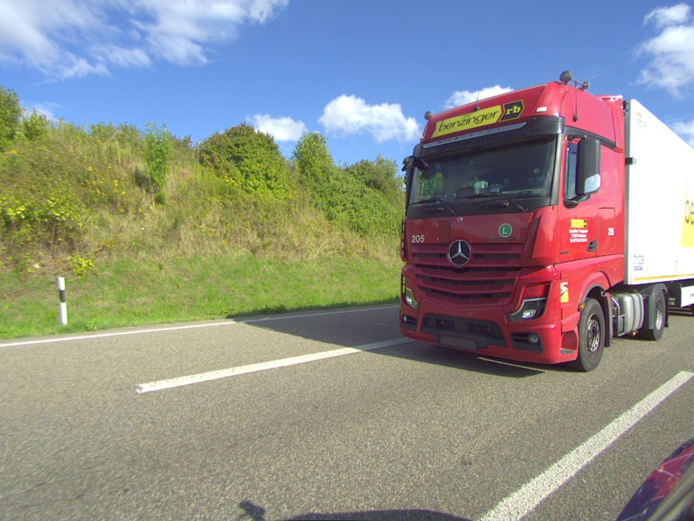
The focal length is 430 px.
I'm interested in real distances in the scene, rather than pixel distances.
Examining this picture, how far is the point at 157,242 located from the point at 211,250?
6.41 ft

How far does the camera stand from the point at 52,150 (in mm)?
16577

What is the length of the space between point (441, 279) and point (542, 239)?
5.11 ft

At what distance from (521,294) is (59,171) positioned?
1652 cm

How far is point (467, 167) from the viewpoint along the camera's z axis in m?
8.08

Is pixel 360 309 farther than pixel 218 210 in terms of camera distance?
No

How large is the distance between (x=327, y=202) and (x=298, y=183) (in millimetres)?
2009

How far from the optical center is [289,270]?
1740cm

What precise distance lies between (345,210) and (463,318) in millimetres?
18671

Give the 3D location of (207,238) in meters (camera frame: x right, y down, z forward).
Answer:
(-5.50, -0.84, 16.63)

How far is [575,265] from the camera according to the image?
5.62 meters

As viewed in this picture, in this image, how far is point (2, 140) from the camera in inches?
611

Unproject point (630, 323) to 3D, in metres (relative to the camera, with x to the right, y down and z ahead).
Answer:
(4.77, 1.02, 7.55)

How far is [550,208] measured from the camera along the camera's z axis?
5348 millimetres

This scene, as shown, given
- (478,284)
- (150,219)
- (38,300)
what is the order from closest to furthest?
(478,284)
(38,300)
(150,219)

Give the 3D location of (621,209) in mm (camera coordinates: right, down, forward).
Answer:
(4170, -747, 6790)

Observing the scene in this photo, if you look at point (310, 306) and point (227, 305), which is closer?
point (227, 305)

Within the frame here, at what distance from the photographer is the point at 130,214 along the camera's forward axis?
628 inches

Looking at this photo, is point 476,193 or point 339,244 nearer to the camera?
point 476,193

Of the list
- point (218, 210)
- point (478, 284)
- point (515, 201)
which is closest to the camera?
point (515, 201)

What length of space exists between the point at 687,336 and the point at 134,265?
14657 mm

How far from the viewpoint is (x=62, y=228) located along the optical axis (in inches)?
502

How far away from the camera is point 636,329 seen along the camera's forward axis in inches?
306
